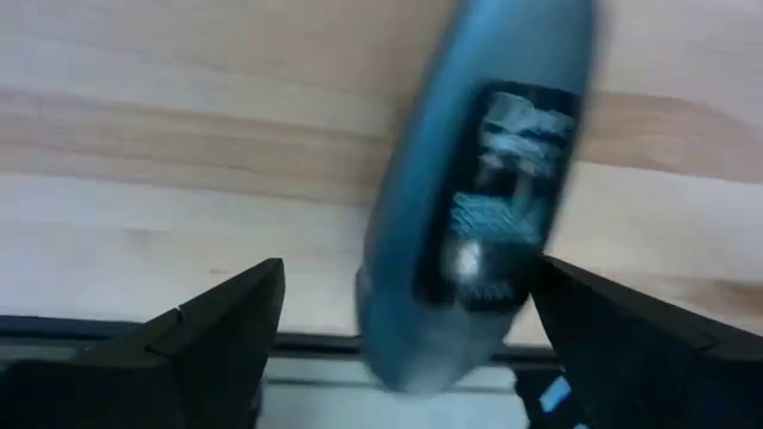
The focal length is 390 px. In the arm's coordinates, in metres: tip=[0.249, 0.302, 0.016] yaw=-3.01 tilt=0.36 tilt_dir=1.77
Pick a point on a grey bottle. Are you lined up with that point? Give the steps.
Grey bottle: at (478, 204)
Going straight down, the gripper lands at: (417, 279)
Error right in the picture ≈ 0.010 m
Error up in the picture ≈ 0.035 m
Picture right, in the arm's axes = (cos(yaw), sin(yaw)) = (cos(-3.01), sin(-3.01)) = (-0.991, -0.131)
Picture up, in the arm's axes = (-sin(yaw), cos(yaw)) = (0.131, -0.991)
Move = error right · picture right + error up · picture up = 0.010 · (-0.991, -0.131) + 0.035 · (0.131, -0.991) = (-0.005, -0.036) m
New position = tip + move = (0.249, 0.302) + (-0.005, -0.036) = (0.244, 0.266) m
Length of the move = √((-0.005)² + (-0.036)²) = 0.036 m
Lined up (within 0.02 m)? 0.036 ≥ 0.02, so no
